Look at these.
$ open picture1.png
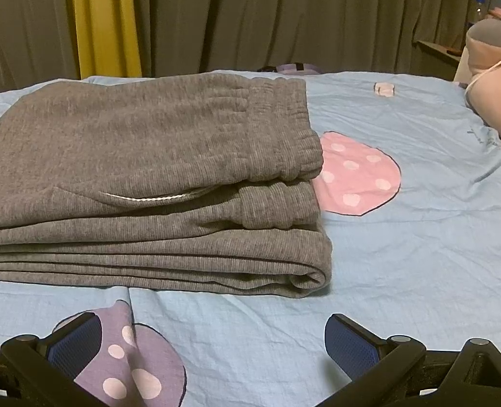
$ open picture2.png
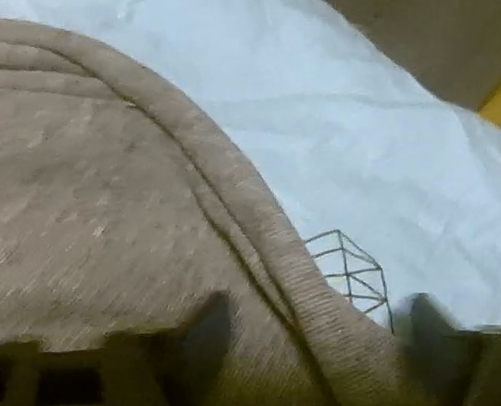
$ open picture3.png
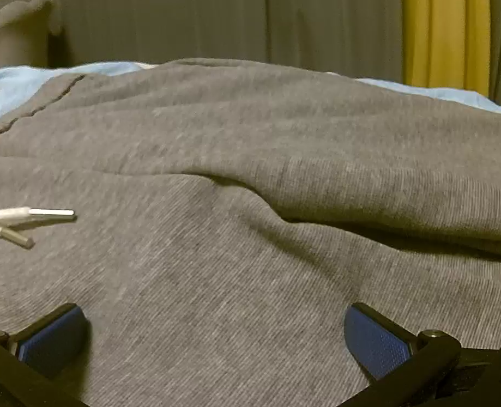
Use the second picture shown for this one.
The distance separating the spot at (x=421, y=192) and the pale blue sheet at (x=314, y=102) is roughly 2.2 in.
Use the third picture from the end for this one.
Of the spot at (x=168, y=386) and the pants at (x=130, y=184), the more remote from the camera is the pants at (x=130, y=184).
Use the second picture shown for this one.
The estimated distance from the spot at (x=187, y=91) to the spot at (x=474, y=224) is 4.9 in.
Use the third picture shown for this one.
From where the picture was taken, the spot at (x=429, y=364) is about 3.2 in away.
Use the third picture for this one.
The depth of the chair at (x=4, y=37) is 44.9 in.
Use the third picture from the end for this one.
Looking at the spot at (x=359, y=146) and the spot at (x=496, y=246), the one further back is the spot at (x=359, y=146).
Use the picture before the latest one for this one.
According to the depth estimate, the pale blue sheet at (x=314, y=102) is 8.5 in from the camera.
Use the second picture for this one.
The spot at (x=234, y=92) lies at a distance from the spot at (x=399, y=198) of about 3.0 in.
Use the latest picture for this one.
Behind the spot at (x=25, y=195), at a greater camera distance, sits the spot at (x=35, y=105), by 5.0 in.
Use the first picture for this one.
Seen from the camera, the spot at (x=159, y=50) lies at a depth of 44.2 in.
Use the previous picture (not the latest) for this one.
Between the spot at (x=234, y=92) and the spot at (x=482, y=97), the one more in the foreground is the spot at (x=234, y=92).
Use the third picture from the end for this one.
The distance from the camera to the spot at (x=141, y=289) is 8.5 in.
